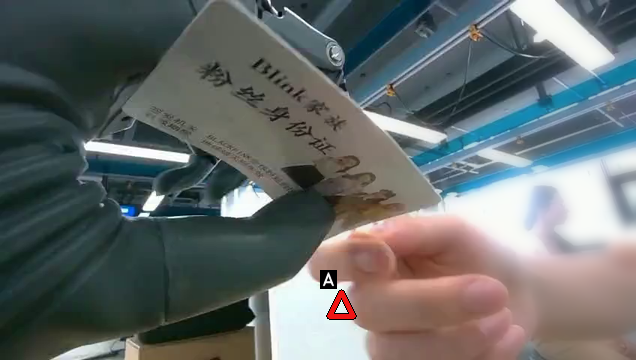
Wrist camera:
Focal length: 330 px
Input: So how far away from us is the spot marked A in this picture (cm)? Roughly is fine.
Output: 39 cm
